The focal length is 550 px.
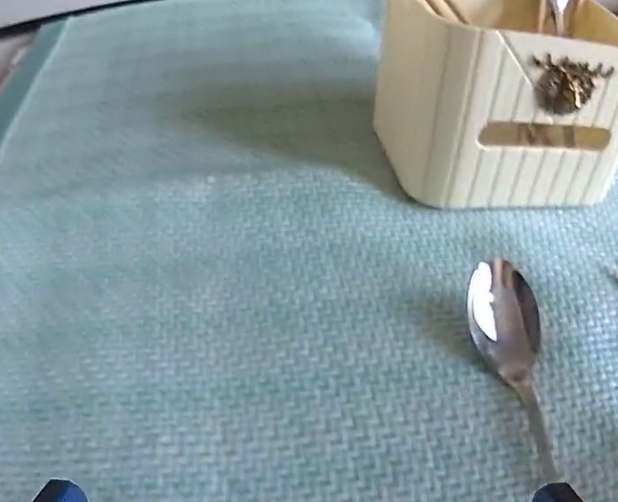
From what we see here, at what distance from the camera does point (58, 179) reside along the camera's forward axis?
375 millimetres

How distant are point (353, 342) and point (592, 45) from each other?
21.8cm

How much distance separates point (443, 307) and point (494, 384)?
0.053 m

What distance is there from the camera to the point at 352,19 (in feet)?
1.976

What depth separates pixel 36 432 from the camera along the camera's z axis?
231mm

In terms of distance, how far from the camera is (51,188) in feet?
1.196

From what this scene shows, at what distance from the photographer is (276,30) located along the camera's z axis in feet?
1.863

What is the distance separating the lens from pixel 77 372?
0.255 metres

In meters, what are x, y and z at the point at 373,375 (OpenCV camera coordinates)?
(0.031, 0.059, 0.258)

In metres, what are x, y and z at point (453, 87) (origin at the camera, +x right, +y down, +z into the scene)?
(0.079, -0.093, 0.291)

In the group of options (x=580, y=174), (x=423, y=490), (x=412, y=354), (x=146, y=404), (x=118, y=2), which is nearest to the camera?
(x=423, y=490)

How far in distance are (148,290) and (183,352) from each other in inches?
1.94

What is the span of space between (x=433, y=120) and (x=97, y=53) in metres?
0.406

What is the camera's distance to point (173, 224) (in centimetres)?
33.2

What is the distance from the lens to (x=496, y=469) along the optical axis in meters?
0.222

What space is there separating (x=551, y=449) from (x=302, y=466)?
0.386ft

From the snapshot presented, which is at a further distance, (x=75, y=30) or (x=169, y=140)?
(x=75, y=30)

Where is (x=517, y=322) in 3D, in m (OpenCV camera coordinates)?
(0.106, 0.034, 0.263)

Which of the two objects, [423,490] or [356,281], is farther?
[356,281]

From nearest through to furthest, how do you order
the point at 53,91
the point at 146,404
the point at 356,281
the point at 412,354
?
1. the point at 146,404
2. the point at 412,354
3. the point at 356,281
4. the point at 53,91

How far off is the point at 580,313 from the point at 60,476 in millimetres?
285

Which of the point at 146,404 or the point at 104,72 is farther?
the point at 104,72

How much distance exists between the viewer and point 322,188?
0.356m
